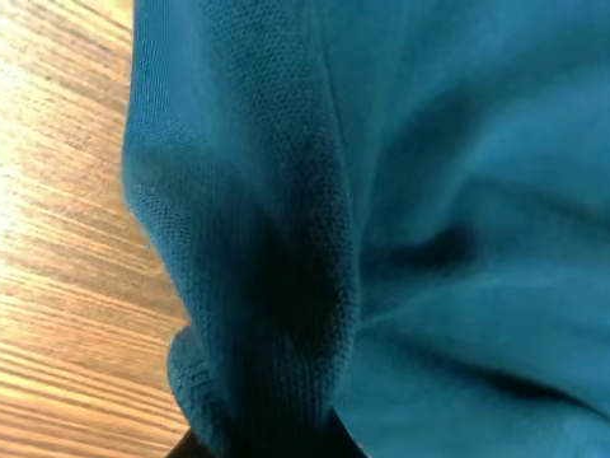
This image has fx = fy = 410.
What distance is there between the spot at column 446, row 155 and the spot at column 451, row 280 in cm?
5 cm

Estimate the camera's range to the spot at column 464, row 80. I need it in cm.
13 cm

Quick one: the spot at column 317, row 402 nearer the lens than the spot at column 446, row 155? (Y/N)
Y

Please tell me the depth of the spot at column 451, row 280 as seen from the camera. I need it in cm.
17 cm

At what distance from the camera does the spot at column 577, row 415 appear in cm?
22 cm

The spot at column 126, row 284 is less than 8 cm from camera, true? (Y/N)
N

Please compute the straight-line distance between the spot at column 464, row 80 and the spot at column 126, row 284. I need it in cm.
14 cm

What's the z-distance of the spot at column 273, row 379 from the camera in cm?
8 cm

